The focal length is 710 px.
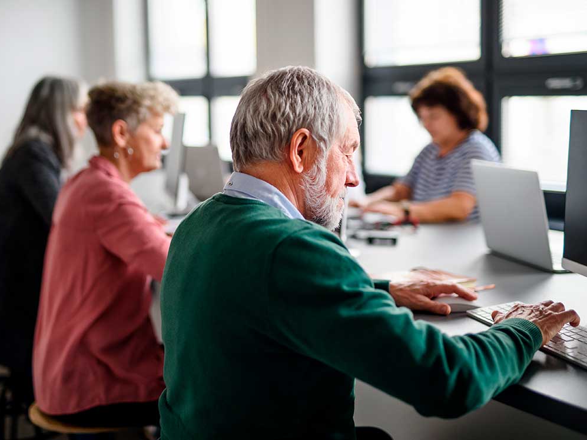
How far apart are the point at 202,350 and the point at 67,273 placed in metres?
1.02

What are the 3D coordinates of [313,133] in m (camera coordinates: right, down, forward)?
(0.03, -0.15, 1.19)

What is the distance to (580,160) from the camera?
148 cm

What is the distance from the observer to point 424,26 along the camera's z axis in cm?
378

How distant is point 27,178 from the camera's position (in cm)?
276

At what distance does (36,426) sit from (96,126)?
1168 mm

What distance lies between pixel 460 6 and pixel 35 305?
2418 millimetres

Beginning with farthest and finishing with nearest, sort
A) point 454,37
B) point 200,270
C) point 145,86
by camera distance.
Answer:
1. point 454,37
2. point 145,86
3. point 200,270

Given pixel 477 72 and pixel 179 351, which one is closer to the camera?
pixel 179 351

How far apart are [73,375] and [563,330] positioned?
1.28 m

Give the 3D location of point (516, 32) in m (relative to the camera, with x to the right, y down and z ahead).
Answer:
(1.02, -0.86, 3.28)

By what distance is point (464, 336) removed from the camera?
1.13 meters

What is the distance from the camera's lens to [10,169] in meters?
2.81

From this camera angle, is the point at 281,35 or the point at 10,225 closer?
the point at 10,225

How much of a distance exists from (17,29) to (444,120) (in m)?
3.62

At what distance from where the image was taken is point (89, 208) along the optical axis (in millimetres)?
2001

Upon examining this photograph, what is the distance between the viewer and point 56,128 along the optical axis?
304cm

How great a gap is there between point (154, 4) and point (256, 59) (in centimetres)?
191

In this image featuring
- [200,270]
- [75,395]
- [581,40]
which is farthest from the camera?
[581,40]

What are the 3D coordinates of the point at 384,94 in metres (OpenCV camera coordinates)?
(0.52, -0.72, 4.09)

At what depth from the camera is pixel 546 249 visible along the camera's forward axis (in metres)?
1.92

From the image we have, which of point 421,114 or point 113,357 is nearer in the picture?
point 113,357

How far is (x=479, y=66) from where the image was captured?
3.48m
